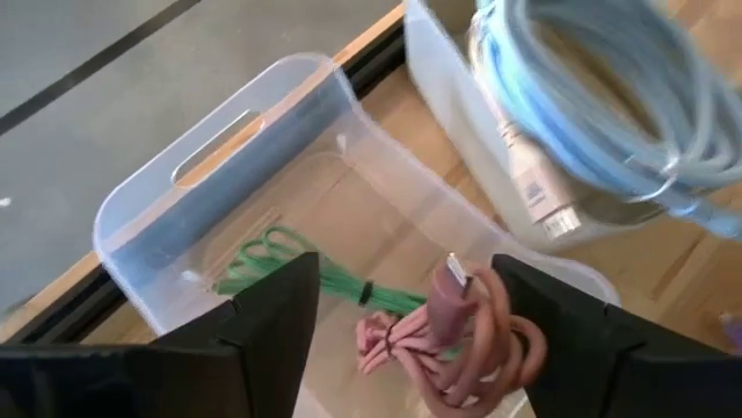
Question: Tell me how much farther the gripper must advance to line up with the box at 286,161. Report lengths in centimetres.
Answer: 14.8cm

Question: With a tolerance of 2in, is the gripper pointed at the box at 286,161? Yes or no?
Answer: No

